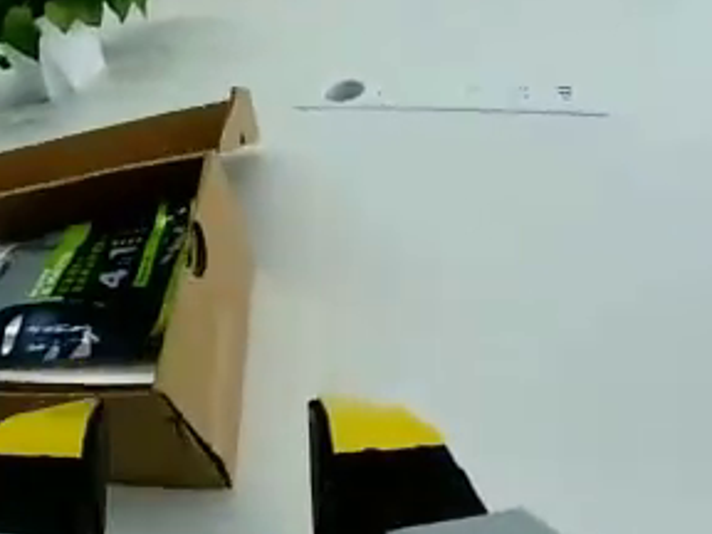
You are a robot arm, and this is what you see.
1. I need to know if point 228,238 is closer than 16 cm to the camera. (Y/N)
N
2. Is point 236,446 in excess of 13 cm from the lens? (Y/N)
Y
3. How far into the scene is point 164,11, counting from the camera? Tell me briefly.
The estimated depth of point 164,11 from the camera is 87.8 cm.
